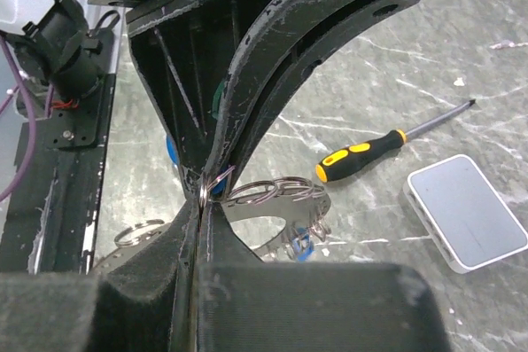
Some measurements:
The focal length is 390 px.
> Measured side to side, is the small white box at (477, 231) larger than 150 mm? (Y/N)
N.
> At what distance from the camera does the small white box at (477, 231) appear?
About 356 mm.
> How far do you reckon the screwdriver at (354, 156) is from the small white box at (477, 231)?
About 131 mm.
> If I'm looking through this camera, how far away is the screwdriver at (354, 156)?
About 404 mm.
